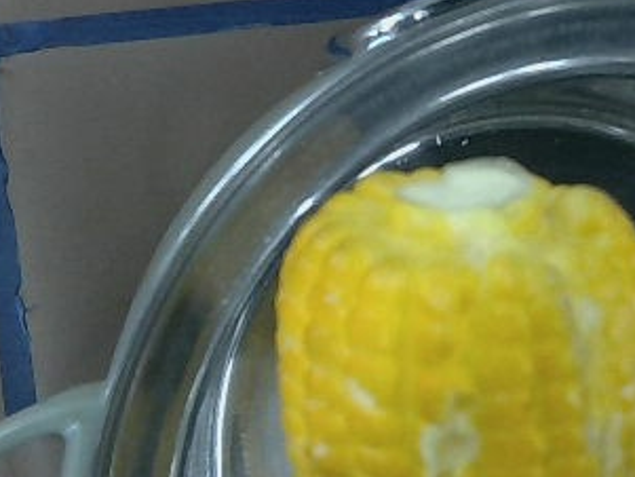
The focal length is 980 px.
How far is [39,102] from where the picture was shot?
325 millimetres

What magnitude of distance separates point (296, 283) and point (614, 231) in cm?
4.6

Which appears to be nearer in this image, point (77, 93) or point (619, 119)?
point (619, 119)

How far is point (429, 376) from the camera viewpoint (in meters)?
0.125

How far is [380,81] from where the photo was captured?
0.657 ft

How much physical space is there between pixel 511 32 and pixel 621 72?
3.6 cm

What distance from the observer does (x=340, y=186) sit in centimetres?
21.0

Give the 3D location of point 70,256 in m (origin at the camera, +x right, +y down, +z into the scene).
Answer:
(-0.080, 0.006, 0.328)

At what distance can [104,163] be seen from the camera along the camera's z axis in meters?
0.327

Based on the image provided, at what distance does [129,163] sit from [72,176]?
0.019 metres

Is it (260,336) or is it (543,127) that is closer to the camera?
(260,336)

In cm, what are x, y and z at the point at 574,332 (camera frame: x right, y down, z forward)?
(3.4, 1.2, 12.7)

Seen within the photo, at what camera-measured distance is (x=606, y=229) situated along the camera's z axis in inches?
5.36

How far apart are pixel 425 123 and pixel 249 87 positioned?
12.8cm

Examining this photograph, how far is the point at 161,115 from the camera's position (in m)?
0.328

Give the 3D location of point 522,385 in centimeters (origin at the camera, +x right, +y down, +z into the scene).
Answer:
(2.6, 1.9, 12.5)

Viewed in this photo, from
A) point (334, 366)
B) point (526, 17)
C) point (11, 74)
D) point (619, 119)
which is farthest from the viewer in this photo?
point (11, 74)

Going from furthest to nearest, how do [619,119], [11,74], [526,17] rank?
[11,74], [619,119], [526,17]

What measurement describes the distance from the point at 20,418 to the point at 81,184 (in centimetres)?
12.9

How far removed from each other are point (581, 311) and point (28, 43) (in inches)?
9.64

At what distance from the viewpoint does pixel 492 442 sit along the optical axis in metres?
0.127

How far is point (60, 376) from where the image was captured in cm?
33.0

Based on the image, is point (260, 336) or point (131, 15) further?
point (131, 15)
